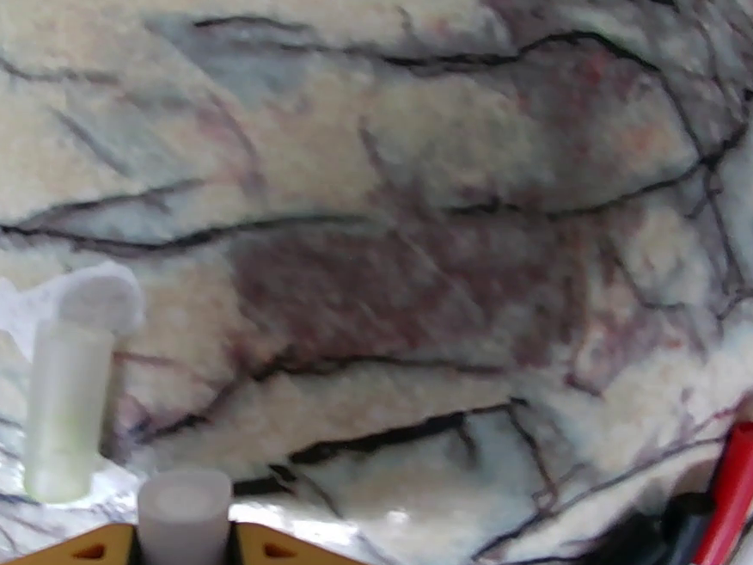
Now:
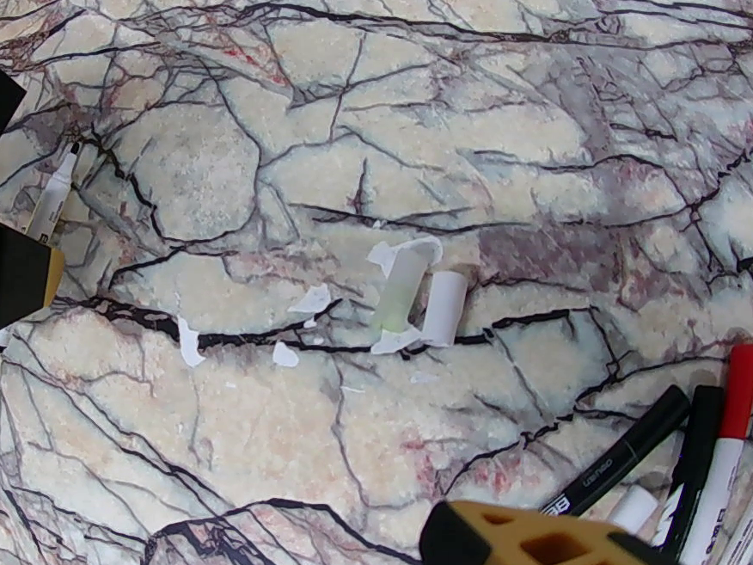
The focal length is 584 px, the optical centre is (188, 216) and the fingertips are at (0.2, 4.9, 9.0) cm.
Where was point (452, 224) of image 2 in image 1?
[157, 227]
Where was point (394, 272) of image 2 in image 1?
[40, 353]
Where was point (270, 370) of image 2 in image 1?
out of view
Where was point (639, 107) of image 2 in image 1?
out of view
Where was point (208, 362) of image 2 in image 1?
out of view
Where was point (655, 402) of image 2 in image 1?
[608, 532]
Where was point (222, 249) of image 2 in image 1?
out of view
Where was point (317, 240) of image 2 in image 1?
out of view
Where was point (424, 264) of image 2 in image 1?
[105, 334]
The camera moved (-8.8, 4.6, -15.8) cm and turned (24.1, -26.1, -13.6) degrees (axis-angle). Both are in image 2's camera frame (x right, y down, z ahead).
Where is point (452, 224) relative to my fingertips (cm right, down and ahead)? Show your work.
In image 1: (157, 227)
Lens distortion: small
With the camera's turn undone = (157, 227) rotated by (-24.1, 26.1, 13.6) degrees = (414, 533)
Shift in y = 533 - 224 = 309 px
Pixels from centre = 533 - 216 = 317 px
Depth = (focal length * move down - pixels from centre * move ahead) / shift = (584 * 4.6 - 317 * (-15.8)) / 309 = (2686.4 - (-5008.6)) / 309 = 7695 / 309 = 24.9 cm
Right of the camera: about 12.3 cm
Down from the camera: about 0.3 cm
From the fingertips = (right, down, depth) - fingertips = (12.3, 0.3, 24.9) - (0.2, 4.9, 9.0) = (12.1, -4.6, 15.9) cm
If I closed now, would that point be between the fingertips? no
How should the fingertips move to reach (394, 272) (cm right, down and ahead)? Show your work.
In image 1: (40, 353)
Lens distortion: small
With the camera's turn undone = (40, 353) rotated by (-24.1, 26.1, 13.6) degrees = (243, 638)
Shift in y = 638 - 272 = 366 px
Pixels from centre = 638 - 216 = 422 px
Depth = (focal length * move down - pixels from centre * move ahead) / shift = (584 * 4.6 - 422 * (-15.8)) / 366 = (2686.4 - (-6667.6)) / 366 = 9354 / 366 = 25.6 cm
Right of the camera: about 9.5 cm
Down from the camera: about 2.6 cm
From the fingertips = (right, down, depth) - fingertips = (9.5, 2.6, 25.6) - (0.2, 4.9, 9.0) = (9.3, -2.3, 16.6) cm
If I closed now, would that point be between the fingertips? no
